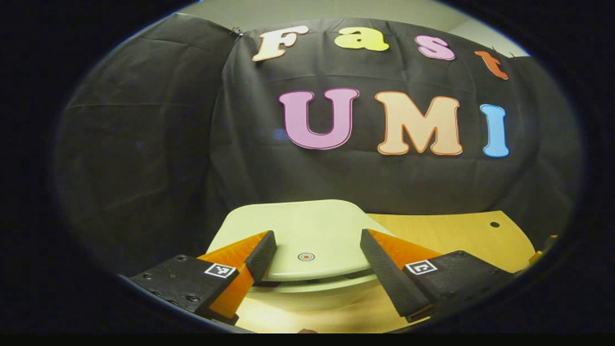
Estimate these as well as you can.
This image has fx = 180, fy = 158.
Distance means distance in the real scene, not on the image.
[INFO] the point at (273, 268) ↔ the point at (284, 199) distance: 28.6 in.
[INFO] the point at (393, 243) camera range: 4.4 in.
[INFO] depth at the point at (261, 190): 34.6 in.
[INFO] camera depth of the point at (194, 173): 26.0 in.
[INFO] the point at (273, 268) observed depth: 5.2 in.
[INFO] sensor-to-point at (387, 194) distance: 26.3 in.
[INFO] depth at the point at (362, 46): 20.3 in.
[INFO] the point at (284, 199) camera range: 33.6 in.
